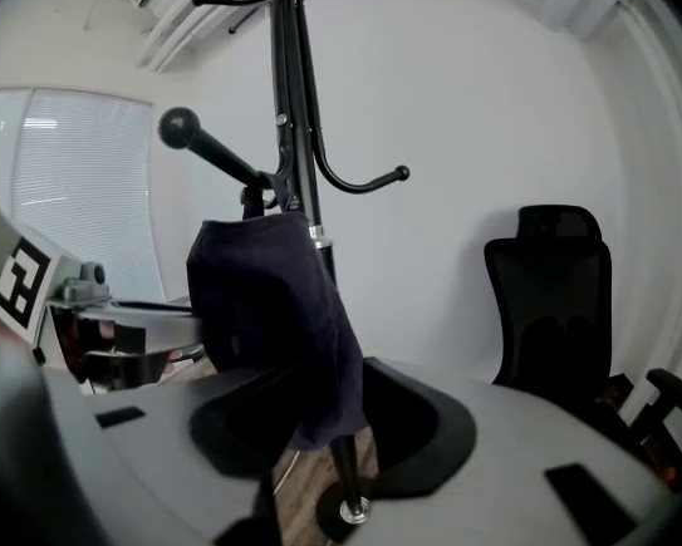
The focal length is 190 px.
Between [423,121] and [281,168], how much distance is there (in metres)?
0.776

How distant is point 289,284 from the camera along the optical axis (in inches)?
3.70

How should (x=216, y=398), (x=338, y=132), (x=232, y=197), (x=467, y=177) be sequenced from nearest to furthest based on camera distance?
1. (x=216, y=398)
2. (x=467, y=177)
3. (x=338, y=132)
4. (x=232, y=197)

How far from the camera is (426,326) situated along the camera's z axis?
81.8 centimetres

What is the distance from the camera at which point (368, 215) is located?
78.2 centimetres

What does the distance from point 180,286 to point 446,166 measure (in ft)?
6.030

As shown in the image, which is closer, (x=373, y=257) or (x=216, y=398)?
(x=216, y=398)

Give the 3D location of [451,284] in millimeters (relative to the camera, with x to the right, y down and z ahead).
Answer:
(459, 50, 738)

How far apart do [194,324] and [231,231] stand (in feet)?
0.274

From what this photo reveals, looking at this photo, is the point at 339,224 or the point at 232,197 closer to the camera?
the point at 339,224

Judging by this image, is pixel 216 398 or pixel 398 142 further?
pixel 398 142

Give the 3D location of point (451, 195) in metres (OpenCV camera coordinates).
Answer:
(0.432, -0.295, 0.651)

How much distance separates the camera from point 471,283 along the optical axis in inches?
27.83

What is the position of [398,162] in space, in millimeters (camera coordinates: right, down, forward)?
(238, -440, 682)

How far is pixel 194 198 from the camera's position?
1.013 metres

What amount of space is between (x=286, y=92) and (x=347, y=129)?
718 millimetres

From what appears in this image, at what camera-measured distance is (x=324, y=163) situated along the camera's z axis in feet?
0.606

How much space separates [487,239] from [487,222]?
6.3cm

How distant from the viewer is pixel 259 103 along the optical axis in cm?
78.7

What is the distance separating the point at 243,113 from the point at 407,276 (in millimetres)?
1297

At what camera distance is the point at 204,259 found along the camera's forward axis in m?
0.097

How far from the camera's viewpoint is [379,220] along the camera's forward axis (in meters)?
0.771

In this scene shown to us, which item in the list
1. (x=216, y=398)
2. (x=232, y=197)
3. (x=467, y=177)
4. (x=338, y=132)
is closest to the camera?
(x=216, y=398)
